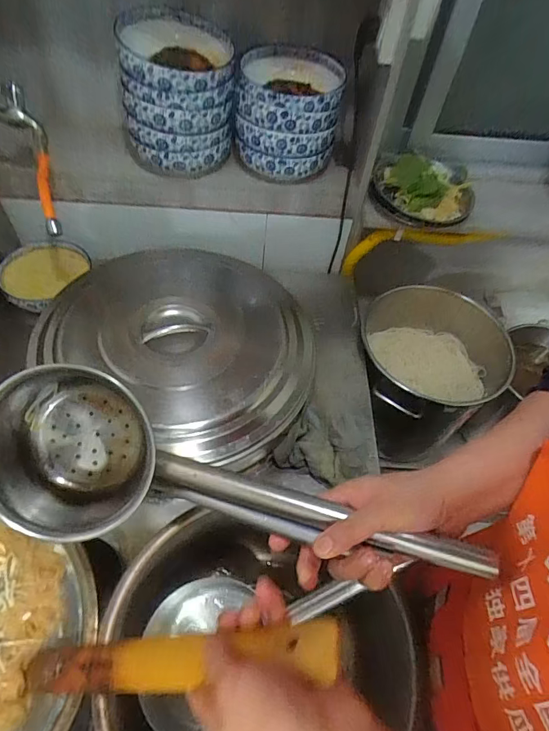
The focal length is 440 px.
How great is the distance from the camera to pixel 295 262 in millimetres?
1066

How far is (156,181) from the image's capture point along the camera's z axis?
85.4 centimetres

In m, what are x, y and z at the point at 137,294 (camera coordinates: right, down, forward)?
(-0.254, -0.131, 0.811)

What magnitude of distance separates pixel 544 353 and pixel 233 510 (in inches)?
35.96

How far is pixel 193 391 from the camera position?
2.196 feet

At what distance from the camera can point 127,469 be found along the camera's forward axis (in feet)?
1.49

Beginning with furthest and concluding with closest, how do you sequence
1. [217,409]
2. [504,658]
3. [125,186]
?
1. [125,186]
2. [217,409]
3. [504,658]

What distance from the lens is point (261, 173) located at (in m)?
0.85

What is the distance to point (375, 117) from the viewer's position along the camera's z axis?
842mm

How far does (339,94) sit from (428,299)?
1.618 ft

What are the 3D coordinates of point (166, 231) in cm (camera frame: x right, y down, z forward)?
(-24.2, -29.7, 98.1)

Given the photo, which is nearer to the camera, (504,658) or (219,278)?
(504,658)

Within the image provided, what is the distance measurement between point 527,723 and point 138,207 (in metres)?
0.94

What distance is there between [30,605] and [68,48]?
1.00 metres

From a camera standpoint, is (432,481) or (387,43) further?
(387,43)

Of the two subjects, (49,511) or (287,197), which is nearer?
(49,511)

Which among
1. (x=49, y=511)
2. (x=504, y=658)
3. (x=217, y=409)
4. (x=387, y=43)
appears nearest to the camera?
(x=504, y=658)

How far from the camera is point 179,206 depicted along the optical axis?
89.3 cm

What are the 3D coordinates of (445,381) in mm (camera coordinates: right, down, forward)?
(372, 36, 960)

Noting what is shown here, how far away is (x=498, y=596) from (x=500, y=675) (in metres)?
0.06

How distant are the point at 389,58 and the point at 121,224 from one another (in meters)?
0.59

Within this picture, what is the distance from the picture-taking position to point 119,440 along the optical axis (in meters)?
0.46

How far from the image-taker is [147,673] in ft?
1.17
